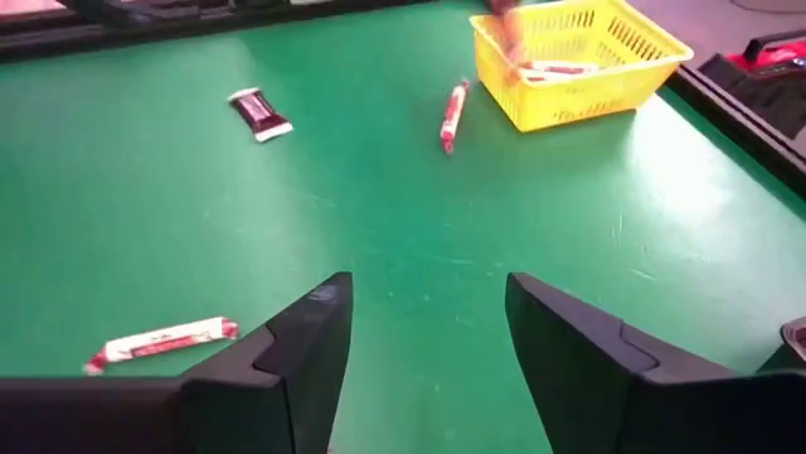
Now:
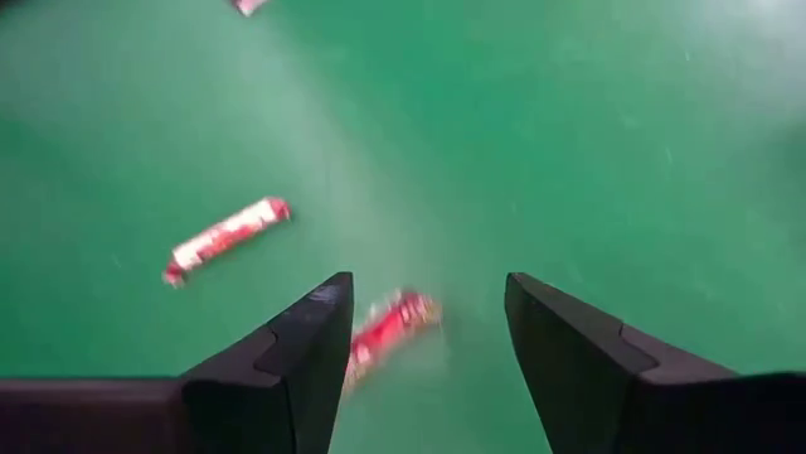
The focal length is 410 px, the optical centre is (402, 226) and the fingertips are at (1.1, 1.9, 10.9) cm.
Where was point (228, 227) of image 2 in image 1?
[171, 333]
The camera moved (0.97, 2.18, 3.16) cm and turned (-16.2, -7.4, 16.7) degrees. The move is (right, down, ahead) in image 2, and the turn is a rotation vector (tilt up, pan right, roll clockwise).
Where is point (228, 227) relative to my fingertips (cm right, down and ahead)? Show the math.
Same point in image 1: (171, 333)
Lens distortion: small
Corrected for the turn = (171, 333) rotated by (16.2, 7.4, -16.7) degrees = (265, 261)
Disparity in x = 265 − 228 = 37 px
Pixels from centre = 265 − 402 = -137 px
Depth = (focal length × move right − pixels from centre × move ahead) ÷ disparity = (410 × 0.97 − (-137) × 3.16) ÷ 37 = (397.7 − (-432.92)) ÷ 37 = 830.62 ÷ 37 = 22.4 cm
Right of the camera = (x − centre x) × depth ÷ focal length = (228 − 402) × 22.4 ÷ 410 = -9.5 cm
Down from the camera = (y − centre y) × depth ÷ focal length = (227 − 226) × 22.4 ÷ 410 = 0.1 cm
Offset = (right, down, depth) − fingertips = (-9.5, 0.1, 22.4) − (1.1, 1.9, 10.9) = (-10.6, -1.8, 11.5) cm
Between the fingers? no
